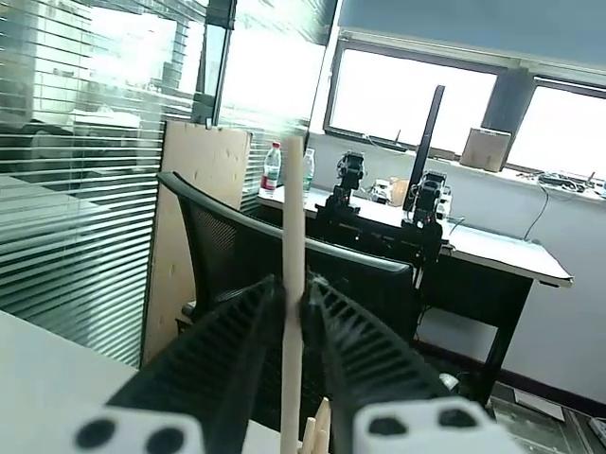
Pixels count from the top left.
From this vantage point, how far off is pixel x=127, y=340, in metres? approx. 1.028 metres
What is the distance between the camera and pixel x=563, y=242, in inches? approx. 71.6 inches
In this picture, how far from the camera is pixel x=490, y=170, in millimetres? approx. 1880 millimetres
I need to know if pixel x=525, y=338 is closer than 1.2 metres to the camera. no
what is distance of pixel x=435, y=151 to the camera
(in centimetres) approx. 203.9 centimetres
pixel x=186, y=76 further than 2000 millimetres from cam no
